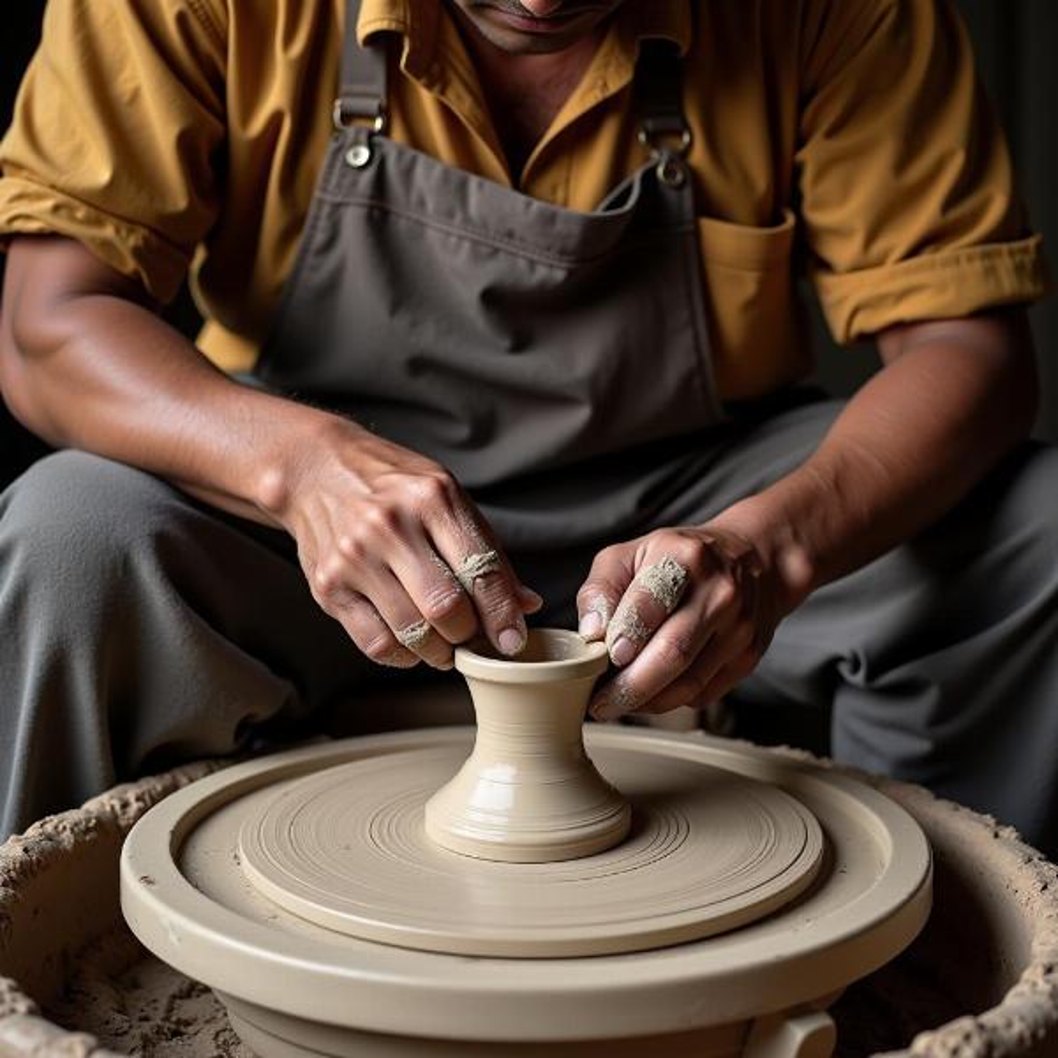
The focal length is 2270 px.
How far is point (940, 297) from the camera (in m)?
2.018
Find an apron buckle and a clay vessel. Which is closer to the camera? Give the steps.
Apron buckle: at (667, 149), depth ≈ 199.7 cm
Clay vessel: at (529, 759), depth ≈ 158.3 cm
Compare the depths: 158.3 < 199.7
Closer: clay vessel
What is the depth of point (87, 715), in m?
1.773
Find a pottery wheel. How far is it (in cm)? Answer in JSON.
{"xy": [454, 887], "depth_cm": 151.3}
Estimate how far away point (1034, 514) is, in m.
1.953
